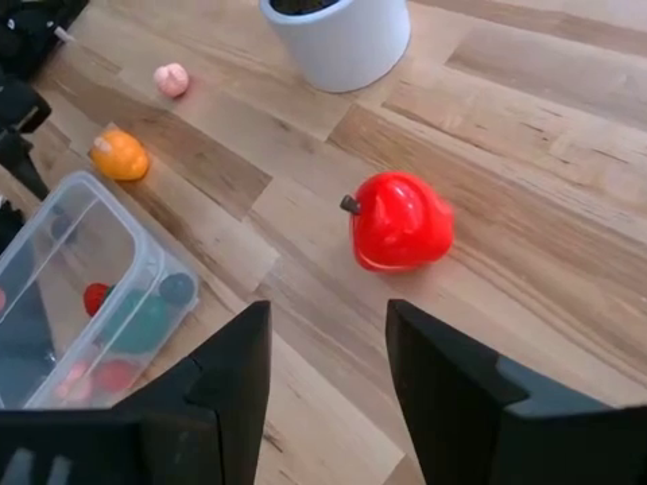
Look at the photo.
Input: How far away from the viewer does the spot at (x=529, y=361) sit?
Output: around 238 mm
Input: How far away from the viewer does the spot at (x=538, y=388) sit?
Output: around 65 mm
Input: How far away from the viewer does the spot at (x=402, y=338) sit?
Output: around 93 mm
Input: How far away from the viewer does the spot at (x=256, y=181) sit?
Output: around 351 mm
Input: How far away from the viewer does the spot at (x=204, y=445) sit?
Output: around 52 mm
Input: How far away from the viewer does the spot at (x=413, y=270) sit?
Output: around 278 mm
